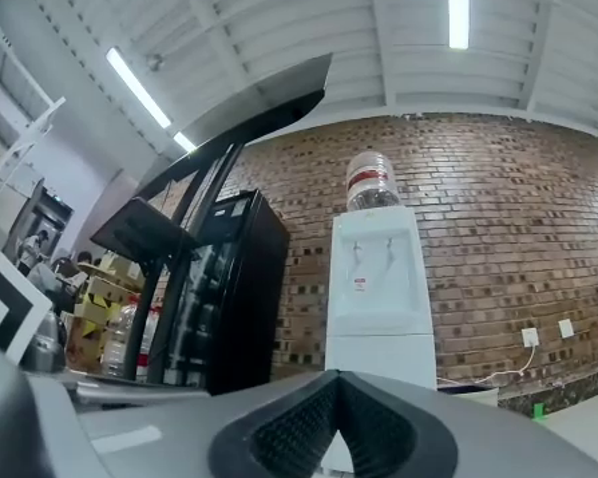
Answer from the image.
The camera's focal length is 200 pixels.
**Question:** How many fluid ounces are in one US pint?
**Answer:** There are 16 US fluid ounces in one US pint.

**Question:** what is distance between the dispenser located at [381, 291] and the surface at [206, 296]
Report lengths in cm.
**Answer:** 62.6 centimetres

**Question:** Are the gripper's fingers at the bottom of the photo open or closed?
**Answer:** The gripper's fingers look closed, with their tips meeting.

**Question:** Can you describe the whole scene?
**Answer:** A white water dispenser with a bottle on top stands against a brown brick wall, next to a tall black cabinet and a dark stand. Cardboard boxes and large clear bottles are on the left, and bright strip lights hang from a pale ceiling. Part of a gripper fills the bottom of the view.

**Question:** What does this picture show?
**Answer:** It shows a wide-angle view of a room with a white water dispenser against a brick wall, seen from just behind a gripper.

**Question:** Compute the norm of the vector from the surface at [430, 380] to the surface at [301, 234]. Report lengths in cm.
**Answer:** 103.9 centimetres

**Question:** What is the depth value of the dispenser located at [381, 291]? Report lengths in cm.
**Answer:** 55.3 centimetres

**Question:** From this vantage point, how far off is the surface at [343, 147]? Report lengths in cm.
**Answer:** 165.5 centimetres

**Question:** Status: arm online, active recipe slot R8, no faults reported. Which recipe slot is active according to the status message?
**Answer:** The active recipe slot is R8.

